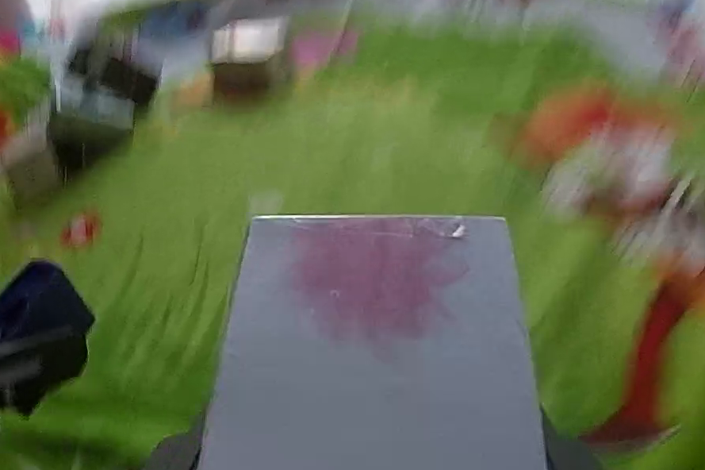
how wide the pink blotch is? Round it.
Approximately 0.03 metres.

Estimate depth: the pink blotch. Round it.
Approximately 0.11 metres.

